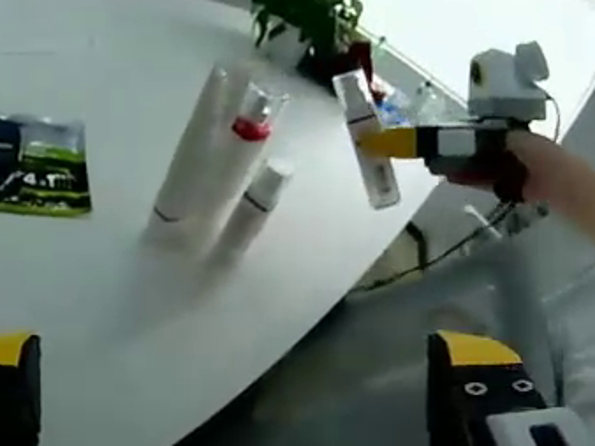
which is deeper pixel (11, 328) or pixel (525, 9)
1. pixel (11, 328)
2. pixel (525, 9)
2
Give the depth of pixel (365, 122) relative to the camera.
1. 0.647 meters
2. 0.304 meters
2
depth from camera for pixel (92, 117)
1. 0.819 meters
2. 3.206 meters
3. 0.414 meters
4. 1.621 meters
3
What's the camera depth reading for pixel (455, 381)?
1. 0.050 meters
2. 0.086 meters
2
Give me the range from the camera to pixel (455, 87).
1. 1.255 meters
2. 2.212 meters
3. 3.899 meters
2
